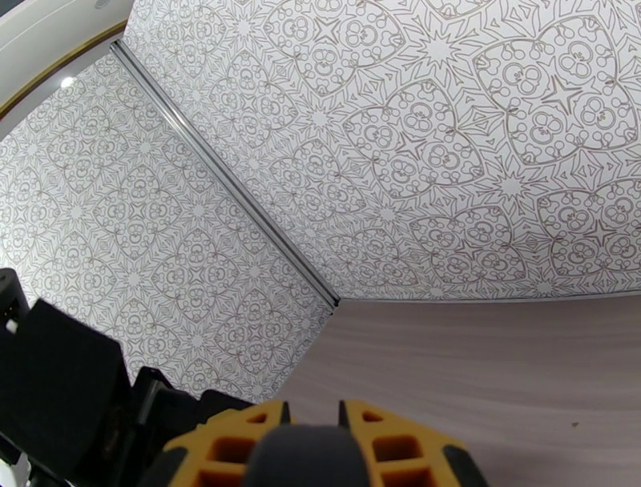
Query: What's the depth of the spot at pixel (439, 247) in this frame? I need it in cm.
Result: 57.3 cm
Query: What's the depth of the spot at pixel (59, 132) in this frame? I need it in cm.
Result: 55.7 cm
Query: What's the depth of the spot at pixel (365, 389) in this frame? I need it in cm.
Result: 59.2 cm
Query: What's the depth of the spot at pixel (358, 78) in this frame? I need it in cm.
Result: 43.4 cm
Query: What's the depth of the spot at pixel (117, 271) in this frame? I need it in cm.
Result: 64.4 cm
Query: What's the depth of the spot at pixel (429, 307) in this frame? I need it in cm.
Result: 65.5 cm
